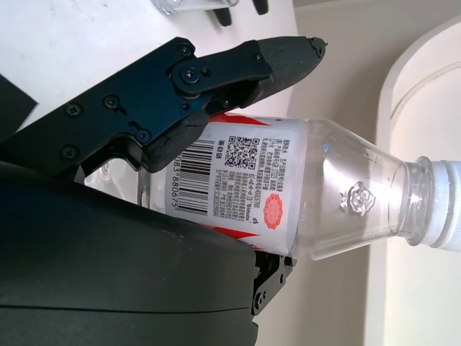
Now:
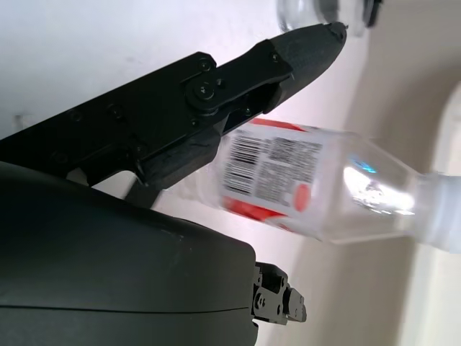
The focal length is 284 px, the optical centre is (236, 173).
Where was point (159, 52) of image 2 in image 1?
out of view
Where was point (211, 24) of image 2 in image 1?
out of view
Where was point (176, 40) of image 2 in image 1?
out of view
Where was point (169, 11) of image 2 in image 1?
out of view
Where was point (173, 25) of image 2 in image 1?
out of view
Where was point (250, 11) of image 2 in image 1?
out of view
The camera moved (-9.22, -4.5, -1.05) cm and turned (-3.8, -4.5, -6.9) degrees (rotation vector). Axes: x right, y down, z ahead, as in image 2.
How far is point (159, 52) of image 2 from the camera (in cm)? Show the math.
Match in image 1: out of view, so can't triangulate
Depth by eye ≈ 17.8 cm
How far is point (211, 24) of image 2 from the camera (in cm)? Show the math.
Match in image 1: out of view, so can't triangulate
Depth by eye ≈ 21.5 cm
